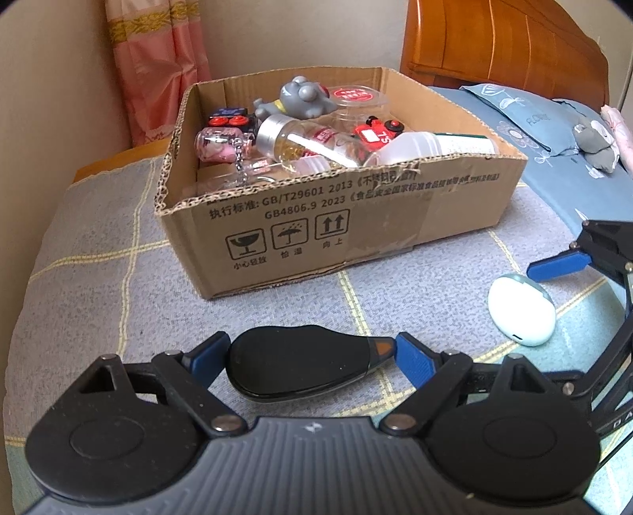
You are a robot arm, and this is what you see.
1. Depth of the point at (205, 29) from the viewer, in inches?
27 in
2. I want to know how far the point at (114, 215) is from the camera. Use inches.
9 in
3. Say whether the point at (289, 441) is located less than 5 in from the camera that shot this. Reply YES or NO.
YES
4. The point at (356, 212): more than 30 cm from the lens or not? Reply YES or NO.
NO
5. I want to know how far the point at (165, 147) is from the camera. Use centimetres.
31 cm
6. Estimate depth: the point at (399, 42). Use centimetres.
87 cm
